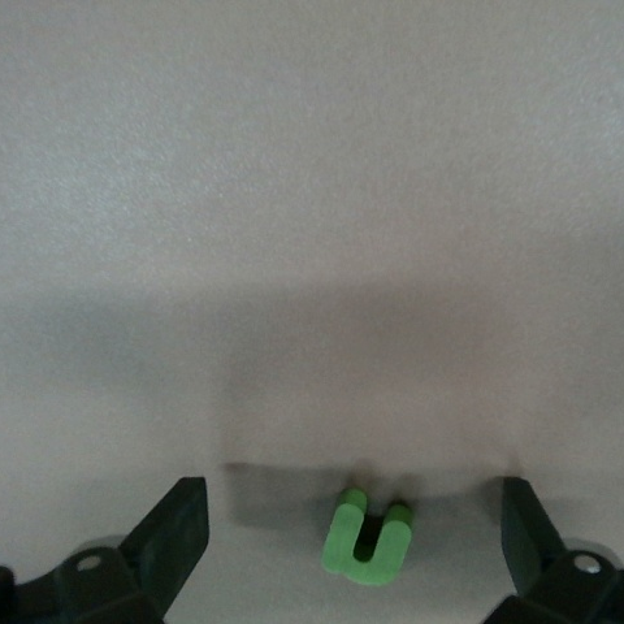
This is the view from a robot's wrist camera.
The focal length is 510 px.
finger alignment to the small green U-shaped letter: 6 mm right and 7 mm down
